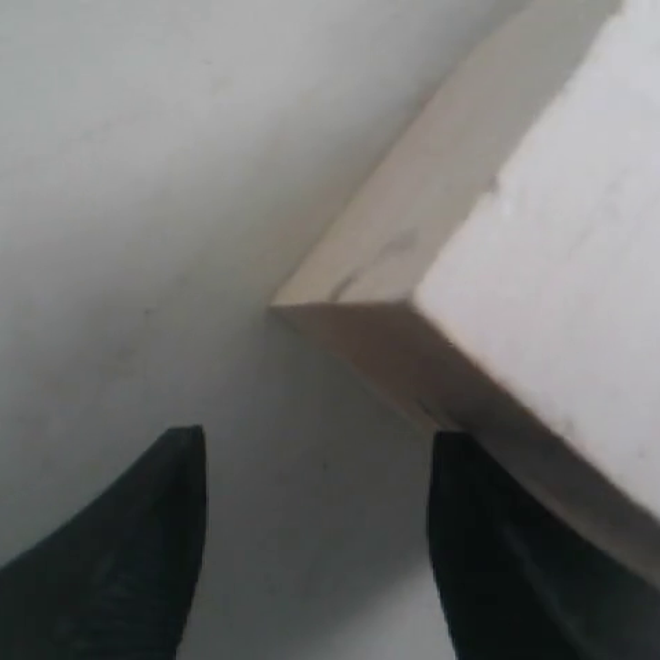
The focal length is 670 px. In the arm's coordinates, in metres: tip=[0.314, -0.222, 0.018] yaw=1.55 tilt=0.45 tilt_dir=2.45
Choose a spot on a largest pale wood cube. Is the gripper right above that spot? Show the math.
Largest pale wood cube: at (539, 275)
Spot straight below the gripper: (281, 437)
Error right in the image ~ 0.013 m
Error up in the image ~ 0.035 m
Image right, in the arm's axes = (cos(yaw), sin(yaw)) = (cos(1.55), sin(1.55)) = (0.021, 1.000)
Image up, in the arm's axes = (-sin(yaw), cos(yaw)) = (-1.000, 0.021)
Move = error right * image right + error up * image up = 0.013 * (0.021, 1.000) + 0.035 * (-1.000, 0.021) = (-0.035, 0.014) m
New position = tip + move = (0.314, -0.222) + (-0.035, 0.014) = (0.279, -0.208) m
Distance to move = sqrt((-0.035)**2 + 0.014**2) = 0.038 m
Lined up (within 0.02 m)? 0.038 >= 0.02, so no
